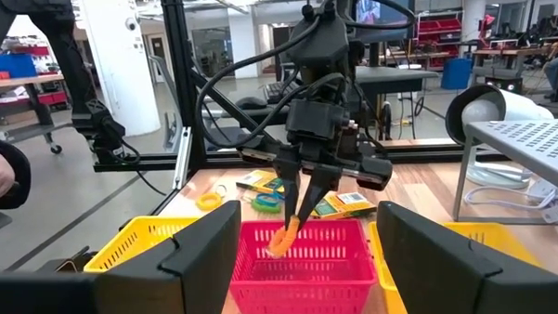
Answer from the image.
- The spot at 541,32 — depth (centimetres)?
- 414.3 cm
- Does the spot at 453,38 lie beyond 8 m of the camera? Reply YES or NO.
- NO
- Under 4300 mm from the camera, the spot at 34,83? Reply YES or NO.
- YES
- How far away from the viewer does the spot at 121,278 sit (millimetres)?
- 41 mm
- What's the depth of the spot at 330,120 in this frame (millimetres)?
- 295 mm
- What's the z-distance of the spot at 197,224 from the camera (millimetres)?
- 82 mm
